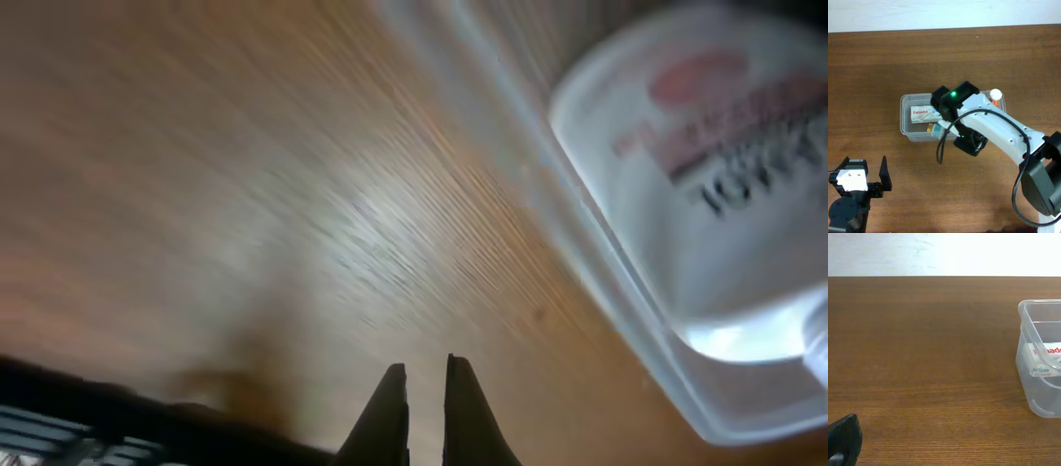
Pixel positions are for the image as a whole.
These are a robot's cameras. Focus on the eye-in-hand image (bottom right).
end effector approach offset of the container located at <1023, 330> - 0.174 m
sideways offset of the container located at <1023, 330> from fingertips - right by 0.073 m
